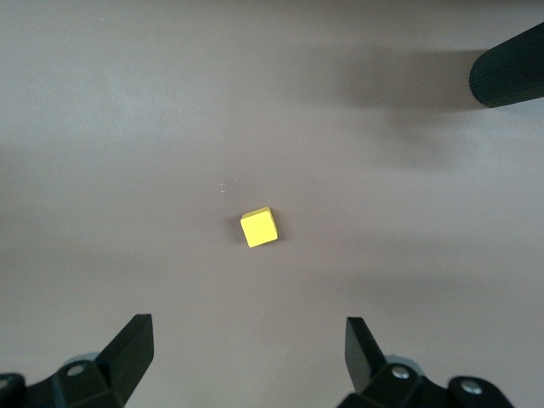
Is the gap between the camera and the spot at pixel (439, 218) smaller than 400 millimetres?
no

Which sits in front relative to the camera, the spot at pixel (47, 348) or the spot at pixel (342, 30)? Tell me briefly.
The spot at pixel (342, 30).

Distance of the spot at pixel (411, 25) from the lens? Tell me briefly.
Looks like 535 millimetres.

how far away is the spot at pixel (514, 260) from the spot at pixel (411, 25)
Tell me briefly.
Roughly 455 millimetres.

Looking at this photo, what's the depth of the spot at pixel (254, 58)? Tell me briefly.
Roughly 541 millimetres.

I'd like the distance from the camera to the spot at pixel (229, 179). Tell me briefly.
573 millimetres, roughly.

